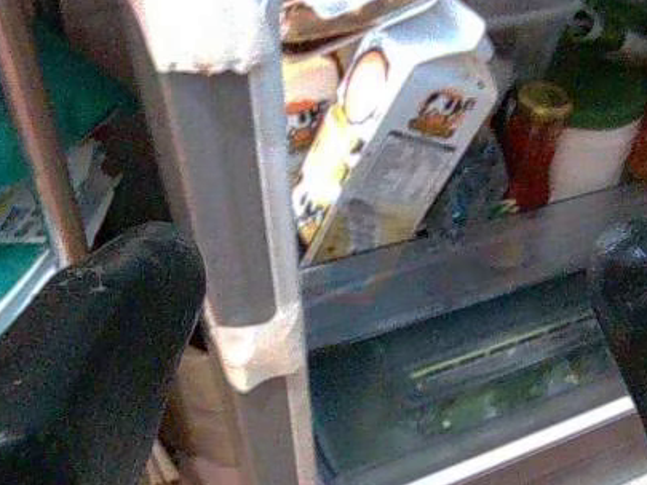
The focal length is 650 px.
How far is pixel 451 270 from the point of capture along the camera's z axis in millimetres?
496

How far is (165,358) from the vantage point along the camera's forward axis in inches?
3.64

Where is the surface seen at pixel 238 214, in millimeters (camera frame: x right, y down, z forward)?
(-27, -9, 208)

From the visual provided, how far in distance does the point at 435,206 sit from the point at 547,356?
0.583ft

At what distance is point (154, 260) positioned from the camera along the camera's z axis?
0.090m

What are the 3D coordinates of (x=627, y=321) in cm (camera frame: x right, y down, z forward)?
(4.3, 1.1, 8.9)

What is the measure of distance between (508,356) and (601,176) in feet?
0.532

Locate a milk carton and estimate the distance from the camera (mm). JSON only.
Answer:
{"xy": [398, 133], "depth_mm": 389}

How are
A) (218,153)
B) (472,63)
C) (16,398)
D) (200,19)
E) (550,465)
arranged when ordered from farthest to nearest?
(550,465)
(472,63)
(218,153)
(200,19)
(16,398)

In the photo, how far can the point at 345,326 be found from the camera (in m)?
0.499

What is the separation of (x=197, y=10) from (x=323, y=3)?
20.4 centimetres

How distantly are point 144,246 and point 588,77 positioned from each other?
0.453 metres

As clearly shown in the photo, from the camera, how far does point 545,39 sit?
446mm

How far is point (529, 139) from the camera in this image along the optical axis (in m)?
0.449

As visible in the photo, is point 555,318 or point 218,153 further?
point 555,318

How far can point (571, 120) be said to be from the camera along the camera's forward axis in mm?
459

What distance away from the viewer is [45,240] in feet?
1.570

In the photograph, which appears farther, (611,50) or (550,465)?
(550,465)
